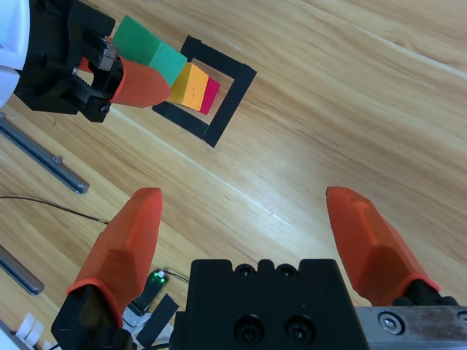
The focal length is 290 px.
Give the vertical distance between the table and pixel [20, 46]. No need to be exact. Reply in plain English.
Pixel [20, 46] is 10 inches above the table.
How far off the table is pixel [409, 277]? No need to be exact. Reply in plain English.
Relative to the table, the height of pixel [409, 277] is 9 inches.
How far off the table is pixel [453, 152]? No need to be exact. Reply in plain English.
Measured up from the table, pixel [453, 152] is at 0 inches.
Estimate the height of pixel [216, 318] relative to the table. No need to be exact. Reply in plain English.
Measured up from the table, pixel [216, 318] is at 11 inches.
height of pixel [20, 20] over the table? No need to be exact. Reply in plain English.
Measured up from the table, pixel [20, 20] is at 10 inches.
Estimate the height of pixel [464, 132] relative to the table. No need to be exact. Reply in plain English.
Pixel [464, 132] is 0 inches above the table.
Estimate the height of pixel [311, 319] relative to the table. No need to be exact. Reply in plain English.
Pixel [311, 319] is 10 inches above the table.
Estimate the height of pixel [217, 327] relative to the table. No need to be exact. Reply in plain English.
Pixel [217, 327] is 11 inches above the table.
